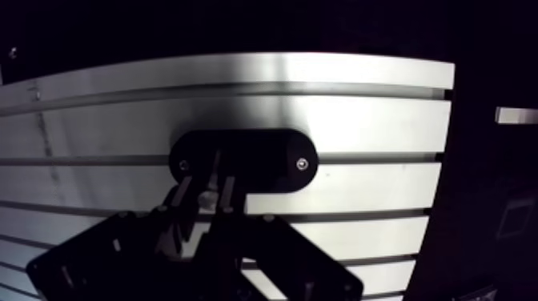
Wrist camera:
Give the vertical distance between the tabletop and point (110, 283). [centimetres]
14.3
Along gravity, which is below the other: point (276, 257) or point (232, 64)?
point (232, 64)
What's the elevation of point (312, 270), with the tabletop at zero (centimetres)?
12.5
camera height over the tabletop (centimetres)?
20.3
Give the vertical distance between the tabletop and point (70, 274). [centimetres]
13.3
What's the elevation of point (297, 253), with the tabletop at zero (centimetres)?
11.5
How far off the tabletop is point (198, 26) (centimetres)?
0.0
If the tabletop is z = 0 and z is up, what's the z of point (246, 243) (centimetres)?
9.5
